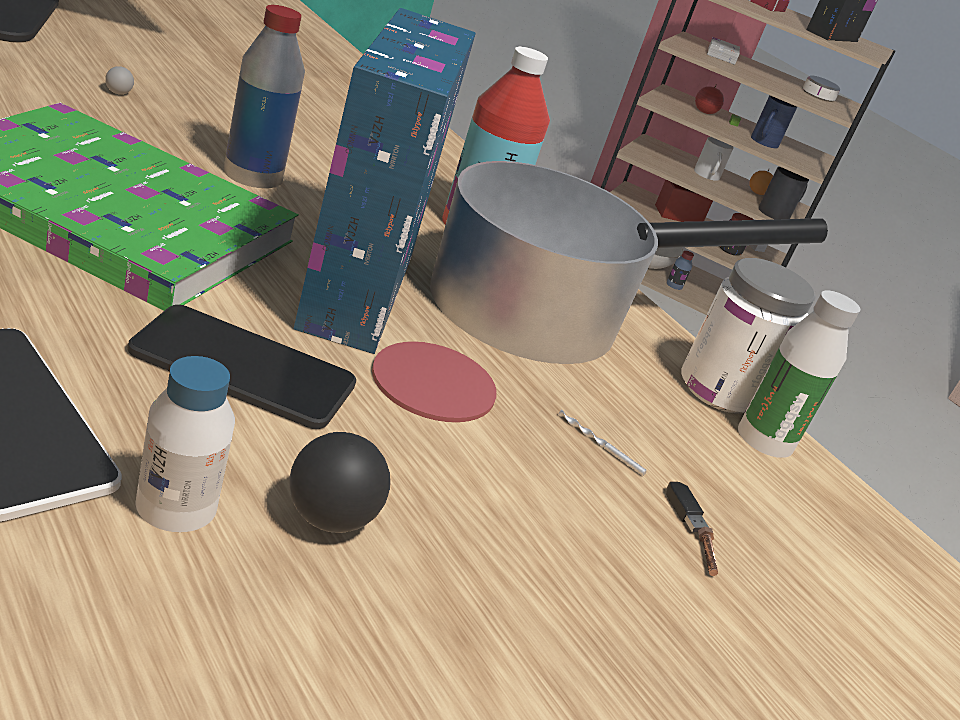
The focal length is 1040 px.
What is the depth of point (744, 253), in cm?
276.1
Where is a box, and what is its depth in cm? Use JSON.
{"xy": [381, 177], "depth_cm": 68.8}
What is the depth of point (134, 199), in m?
0.80
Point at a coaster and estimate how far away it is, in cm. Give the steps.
Pixel: (434, 381)
Opposite edges: (374, 362), (494, 402)
Size in the image = sqrt((494 - 374)^2 + (402 - 362)^2) = 126 px
True size: about 9.0 cm
Depth = focal length * true size / size in the image = 1040 * 9.0 / 126 = 74.3 cm
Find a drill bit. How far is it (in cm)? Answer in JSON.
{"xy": [605, 445], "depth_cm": 74.0}
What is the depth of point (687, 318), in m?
2.70
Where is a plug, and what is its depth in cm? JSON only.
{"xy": [686, 505], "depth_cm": 69.8}
